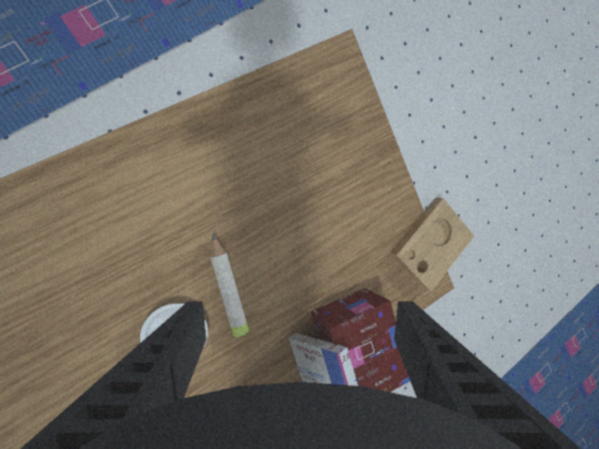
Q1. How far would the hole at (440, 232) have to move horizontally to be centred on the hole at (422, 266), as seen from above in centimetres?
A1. 5 cm

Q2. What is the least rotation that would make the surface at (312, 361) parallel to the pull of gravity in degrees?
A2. 22 deg

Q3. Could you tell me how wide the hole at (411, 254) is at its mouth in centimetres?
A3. 1 cm

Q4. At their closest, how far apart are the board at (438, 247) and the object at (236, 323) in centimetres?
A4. 18 cm

